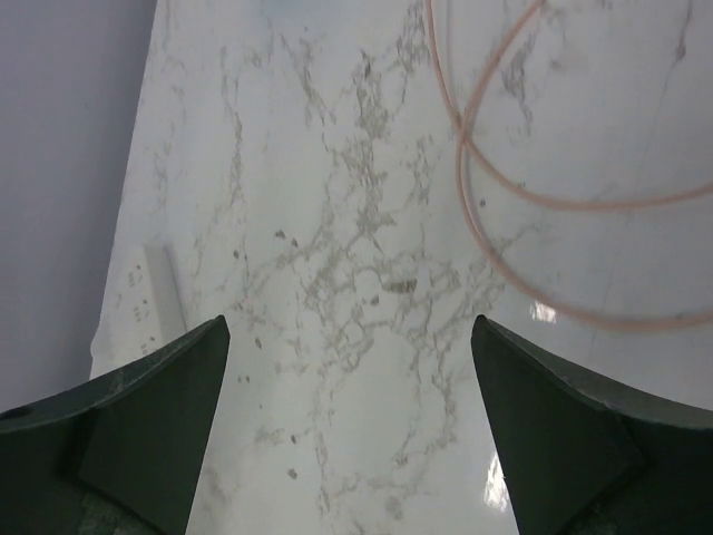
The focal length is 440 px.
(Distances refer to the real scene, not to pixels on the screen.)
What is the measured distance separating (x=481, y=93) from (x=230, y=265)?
0.260 metres

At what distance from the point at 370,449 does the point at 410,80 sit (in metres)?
0.240

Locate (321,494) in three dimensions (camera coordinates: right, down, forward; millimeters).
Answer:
(-23, 158, 303)

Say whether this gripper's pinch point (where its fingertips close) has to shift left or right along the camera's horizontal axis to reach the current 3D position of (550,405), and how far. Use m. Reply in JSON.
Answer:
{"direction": "right", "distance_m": 0.043}

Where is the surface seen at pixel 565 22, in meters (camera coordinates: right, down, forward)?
(0.108, -0.126, 0.220)

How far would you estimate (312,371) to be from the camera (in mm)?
319

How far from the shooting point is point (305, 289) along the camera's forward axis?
1.084 feet

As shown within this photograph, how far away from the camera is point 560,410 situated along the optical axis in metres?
0.086

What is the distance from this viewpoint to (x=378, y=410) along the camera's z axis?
277mm

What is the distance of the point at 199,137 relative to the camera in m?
0.457

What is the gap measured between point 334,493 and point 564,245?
0.218 metres

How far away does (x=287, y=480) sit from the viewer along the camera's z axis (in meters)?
0.326

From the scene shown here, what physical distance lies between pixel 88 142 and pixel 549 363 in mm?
659

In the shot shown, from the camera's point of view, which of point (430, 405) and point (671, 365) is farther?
point (430, 405)

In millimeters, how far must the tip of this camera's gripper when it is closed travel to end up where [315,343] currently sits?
175

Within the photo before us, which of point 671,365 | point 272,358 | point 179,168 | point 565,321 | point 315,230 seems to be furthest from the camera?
point 179,168

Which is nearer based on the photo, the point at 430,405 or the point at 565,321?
the point at 565,321

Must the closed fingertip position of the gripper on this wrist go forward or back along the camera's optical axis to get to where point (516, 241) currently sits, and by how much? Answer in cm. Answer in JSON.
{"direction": "forward", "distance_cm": 7.9}

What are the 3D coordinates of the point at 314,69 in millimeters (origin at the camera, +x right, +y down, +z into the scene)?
(-32, -158, 344)

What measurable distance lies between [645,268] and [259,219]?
0.932ft

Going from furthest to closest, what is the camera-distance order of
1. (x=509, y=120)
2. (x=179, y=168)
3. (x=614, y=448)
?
(x=179, y=168), (x=509, y=120), (x=614, y=448)

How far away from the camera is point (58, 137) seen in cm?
55.8

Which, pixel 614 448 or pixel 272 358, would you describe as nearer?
pixel 614 448

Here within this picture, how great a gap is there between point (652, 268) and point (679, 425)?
155 millimetres

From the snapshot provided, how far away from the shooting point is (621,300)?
19.4 cm

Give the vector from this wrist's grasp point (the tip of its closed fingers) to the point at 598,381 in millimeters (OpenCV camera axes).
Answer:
(53, 3, -59)

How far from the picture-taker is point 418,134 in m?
0.274
